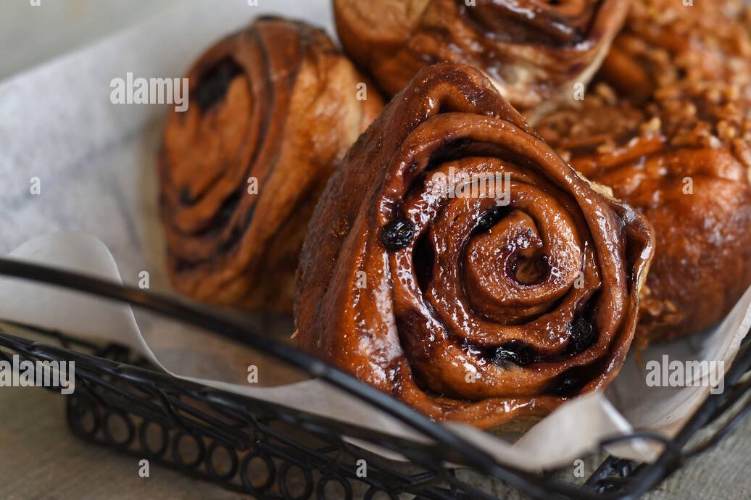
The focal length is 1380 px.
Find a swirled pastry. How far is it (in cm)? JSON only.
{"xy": [467, 261], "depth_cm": 33.7}
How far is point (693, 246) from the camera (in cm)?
38.7
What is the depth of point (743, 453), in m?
0.391
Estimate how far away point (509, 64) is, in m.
0.400
